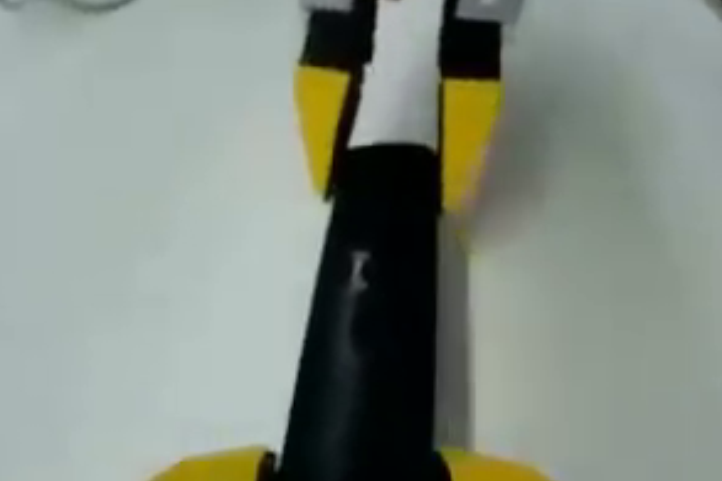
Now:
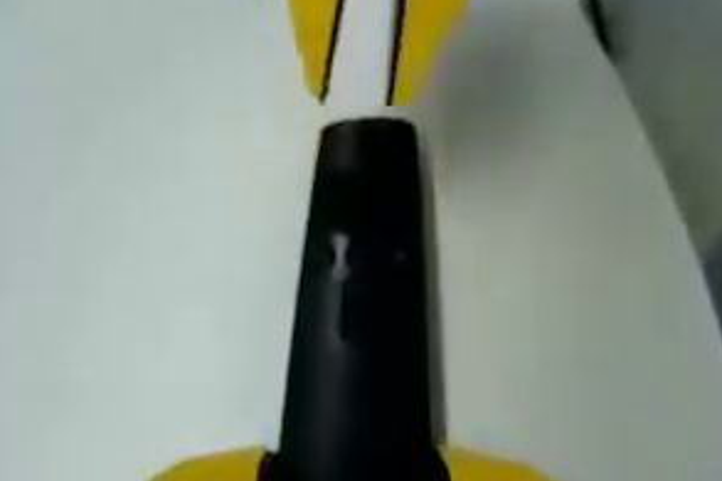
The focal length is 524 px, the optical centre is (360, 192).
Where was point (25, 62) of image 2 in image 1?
[267, 94]
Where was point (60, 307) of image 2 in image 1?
[510, 368]
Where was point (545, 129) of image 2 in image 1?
out of view
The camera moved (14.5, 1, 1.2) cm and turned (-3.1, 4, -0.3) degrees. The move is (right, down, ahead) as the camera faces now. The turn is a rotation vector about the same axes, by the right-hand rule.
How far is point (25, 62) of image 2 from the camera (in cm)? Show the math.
In image 1: (267, 94)
Lens distortion: too large to triangulate
Depth ≈ 28.7 cm
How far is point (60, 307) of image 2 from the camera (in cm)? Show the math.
In image 1: (510, 368)
Lens distortion: too large to triangulate
Depth ≈ 16.0 cm
